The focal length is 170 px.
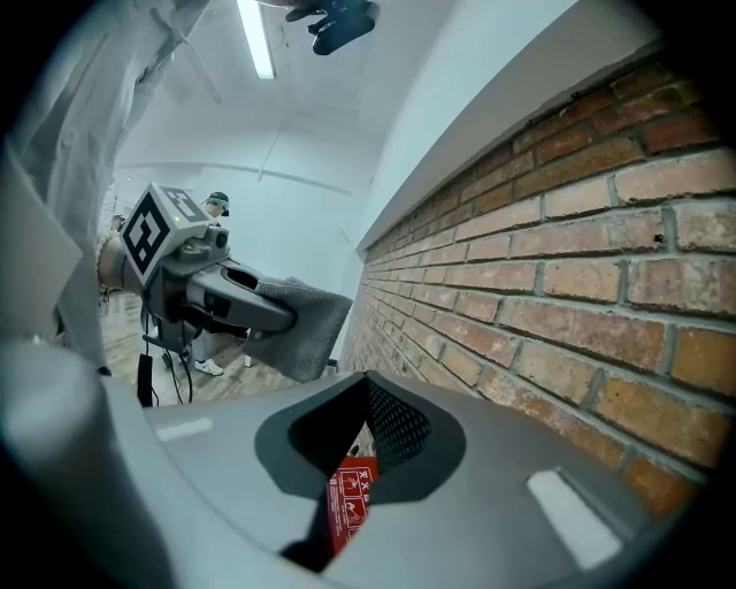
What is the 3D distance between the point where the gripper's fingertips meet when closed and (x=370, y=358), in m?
0.83

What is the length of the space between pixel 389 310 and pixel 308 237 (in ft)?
5.38

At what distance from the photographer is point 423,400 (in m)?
0.07

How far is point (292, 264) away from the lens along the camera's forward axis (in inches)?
77.71

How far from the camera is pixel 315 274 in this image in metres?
2.02

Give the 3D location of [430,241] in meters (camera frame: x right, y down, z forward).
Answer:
(0.212, -0.168, 0.572)

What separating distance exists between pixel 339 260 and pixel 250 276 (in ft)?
6.36

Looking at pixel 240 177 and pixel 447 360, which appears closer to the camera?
pixel 447 360

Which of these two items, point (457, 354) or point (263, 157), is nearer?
point (457, 354)

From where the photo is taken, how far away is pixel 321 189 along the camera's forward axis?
6.585 ft

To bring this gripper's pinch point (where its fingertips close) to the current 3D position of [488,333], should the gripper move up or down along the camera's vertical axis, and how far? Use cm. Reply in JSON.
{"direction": "down", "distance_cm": 2.5}

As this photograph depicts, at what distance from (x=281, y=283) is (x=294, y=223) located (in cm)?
214.1

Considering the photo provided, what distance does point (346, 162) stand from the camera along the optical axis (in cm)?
203.6

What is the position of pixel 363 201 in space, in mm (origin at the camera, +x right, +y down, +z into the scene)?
(-72, -1142, 2125)

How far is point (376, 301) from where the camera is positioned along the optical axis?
1.05 m

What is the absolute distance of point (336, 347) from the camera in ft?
6.65

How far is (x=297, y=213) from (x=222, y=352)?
1.83 m

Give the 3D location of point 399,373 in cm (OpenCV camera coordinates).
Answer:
(10.0, 28.0, 54.0)

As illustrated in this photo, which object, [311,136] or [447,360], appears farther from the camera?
[311,136]

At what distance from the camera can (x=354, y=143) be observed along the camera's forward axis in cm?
202.3

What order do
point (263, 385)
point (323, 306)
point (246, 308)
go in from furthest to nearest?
point (263, 385) > point (323, 306) > point (246, 308)

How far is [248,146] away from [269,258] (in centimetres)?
169.7

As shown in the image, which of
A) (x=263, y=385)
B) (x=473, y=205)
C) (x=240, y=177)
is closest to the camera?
(x=473, y=205)

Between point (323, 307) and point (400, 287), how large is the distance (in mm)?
600

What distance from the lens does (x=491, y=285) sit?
11.35 inches

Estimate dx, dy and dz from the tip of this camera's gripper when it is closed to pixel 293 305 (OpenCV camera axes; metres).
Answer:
(-0.070, -0.037, 0.062)

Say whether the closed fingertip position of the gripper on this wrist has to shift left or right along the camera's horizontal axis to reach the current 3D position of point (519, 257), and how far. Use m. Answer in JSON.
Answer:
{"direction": "right", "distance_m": 0.260}
